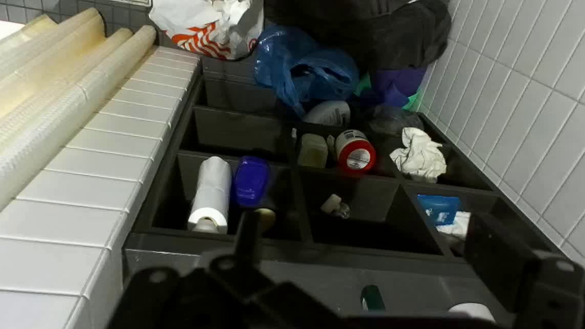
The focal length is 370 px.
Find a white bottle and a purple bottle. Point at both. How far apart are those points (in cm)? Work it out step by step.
White bottle: at (212, 191), depth ~ 66.3 cm
Purple bottle: at (252, 181), depth ~ 77.4 cm
Offset across the image ~ 6.1 cm
Depth offset = 77.4 - 66.3 = 11.1 cm
Total distance = sqrt(offset across the image**2 + depth offset**2) = sqrt(6.1**2 + 11.1**2) = 12.7 cm
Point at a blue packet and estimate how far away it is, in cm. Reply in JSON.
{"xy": [439, 208], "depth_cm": 85.1}
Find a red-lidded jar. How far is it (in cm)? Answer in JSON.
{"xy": [356, 153], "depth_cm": 97.3}
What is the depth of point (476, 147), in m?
1.033
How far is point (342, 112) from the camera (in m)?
1.208
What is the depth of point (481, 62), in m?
1.058
